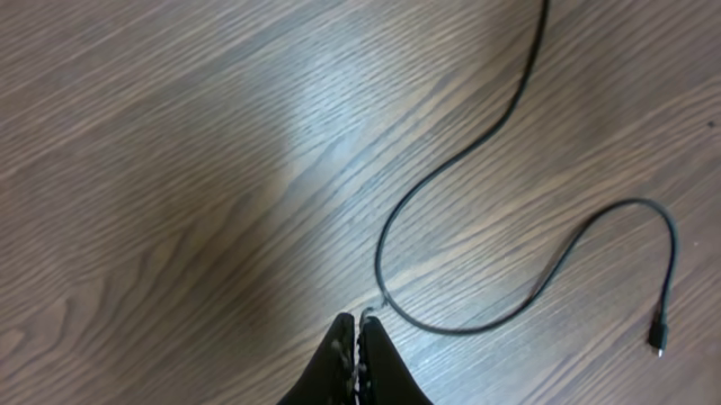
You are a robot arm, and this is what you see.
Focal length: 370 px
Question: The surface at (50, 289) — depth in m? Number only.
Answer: 0.260

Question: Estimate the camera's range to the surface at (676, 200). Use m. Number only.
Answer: 0.343

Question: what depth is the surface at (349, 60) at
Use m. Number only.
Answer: 0.273

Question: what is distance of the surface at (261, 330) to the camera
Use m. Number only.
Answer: 0.291

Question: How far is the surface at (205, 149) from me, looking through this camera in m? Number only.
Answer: 0.265

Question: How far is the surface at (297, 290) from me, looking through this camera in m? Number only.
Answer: 0.292

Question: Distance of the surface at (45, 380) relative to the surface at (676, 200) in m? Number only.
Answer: 0.553

